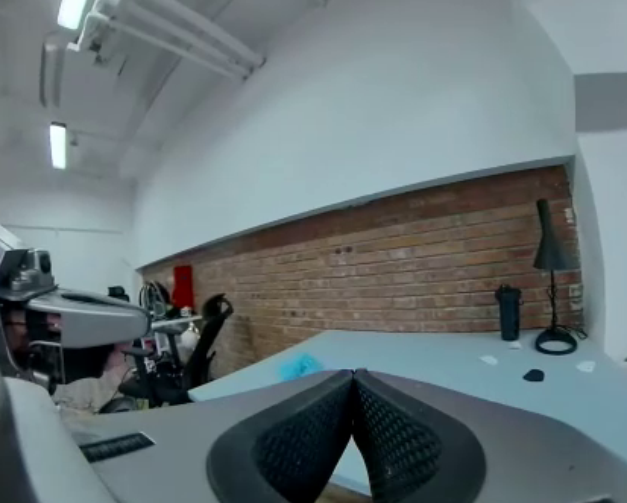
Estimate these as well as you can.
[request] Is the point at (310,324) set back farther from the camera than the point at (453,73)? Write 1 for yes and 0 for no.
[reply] 1
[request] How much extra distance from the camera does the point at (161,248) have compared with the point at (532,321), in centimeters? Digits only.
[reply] 199.1
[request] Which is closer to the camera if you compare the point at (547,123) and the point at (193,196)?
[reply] point at (547,123)
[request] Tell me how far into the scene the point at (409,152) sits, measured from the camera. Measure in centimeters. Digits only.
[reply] 85.5
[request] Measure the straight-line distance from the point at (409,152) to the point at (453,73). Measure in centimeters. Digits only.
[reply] 41.8
